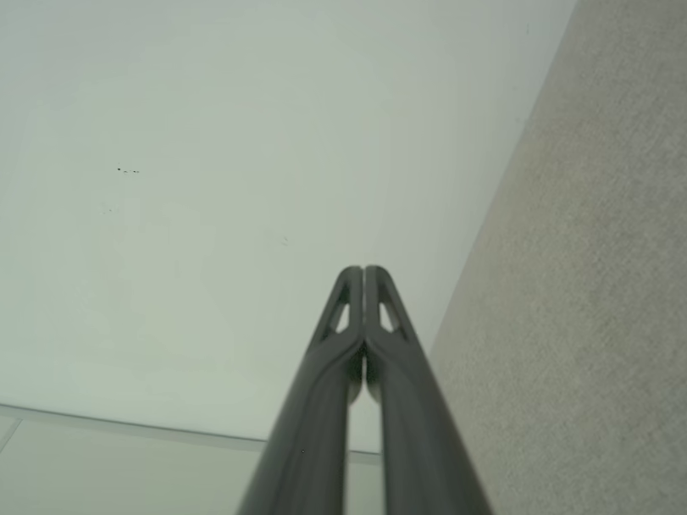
> Quick one: depth of the surface at x=250, y=72?
Options: 111 centimeters | 78 centimeters | 55 centimeters | 158 centimeters
55 centimeters
> Out of the surface at x=571, y=412 and the surface at x=482, y=352, which one is the farther away?
Options: the surface at x=571, y=412 | the surface at x=482, y=352
the surface at x=482, y=352
> Let me know the depth of the surface at x=639, y=63.
Options: 21 centimeters | 51 centimeters | 81 centimeters | 33 centimeters
21 centimeters
> Which one is deeper in the image, the surface at x=0, y=226 or the surface at x=553, y=456?
Options: the surface at x=553, y=456 | the surface at x=0, y=226
the surface at x=0, y=226
> Looking at this photo, what's the depth of the surface at x=497, y=429?
Options: 62 centimeters | 30 centimeters
30 centimeters
